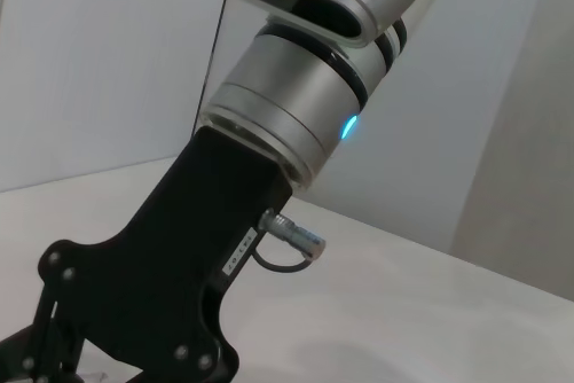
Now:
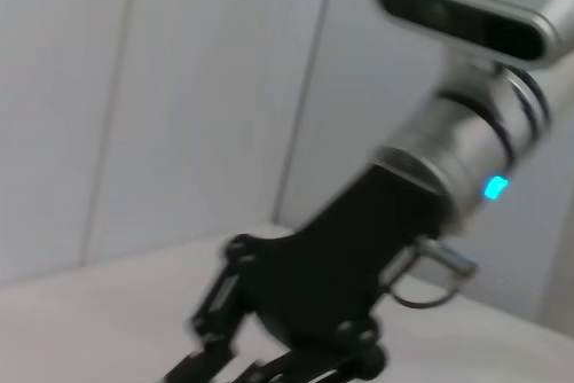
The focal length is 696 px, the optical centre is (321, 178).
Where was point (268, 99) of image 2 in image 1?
[193, 36]
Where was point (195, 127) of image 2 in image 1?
[112, 64]
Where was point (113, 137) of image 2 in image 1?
[18, 71]
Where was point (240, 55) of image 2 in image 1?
out of view
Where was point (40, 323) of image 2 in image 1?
out of view
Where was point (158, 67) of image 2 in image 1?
out of view
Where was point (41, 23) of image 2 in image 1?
out of view
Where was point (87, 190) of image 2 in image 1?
out of view
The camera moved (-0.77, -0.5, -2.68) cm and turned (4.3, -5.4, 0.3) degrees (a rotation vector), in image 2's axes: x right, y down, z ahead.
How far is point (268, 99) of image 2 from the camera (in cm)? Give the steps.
In image 1: (193, 36)
Lens distortion: small
Without the rotation = (193, 36) rotated by (-4.3, 5.4, -0.3) degrees = (260, 92)
Shift in x = 260 − 268 = -8 px, too small to triangulate
Depth by eye ≈ 94.1 cm
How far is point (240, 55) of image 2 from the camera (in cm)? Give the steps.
In image 1: out of view, so can't triangulate
Depth by eye ≈ 84.3 cm
